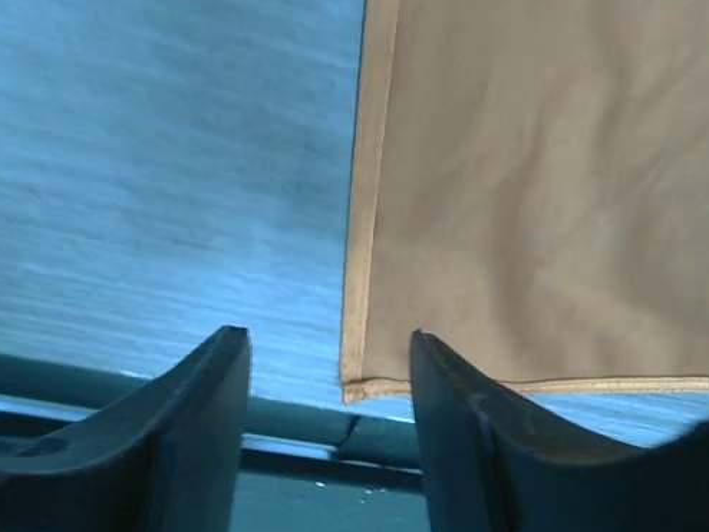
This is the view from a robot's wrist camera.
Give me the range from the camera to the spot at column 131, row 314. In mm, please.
181 mm
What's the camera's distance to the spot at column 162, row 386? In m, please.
0.102 m
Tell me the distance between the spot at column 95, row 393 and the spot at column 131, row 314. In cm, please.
4.1 cm
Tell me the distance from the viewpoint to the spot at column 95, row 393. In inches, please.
7.8 in
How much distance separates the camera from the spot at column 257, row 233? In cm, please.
17.1 cm
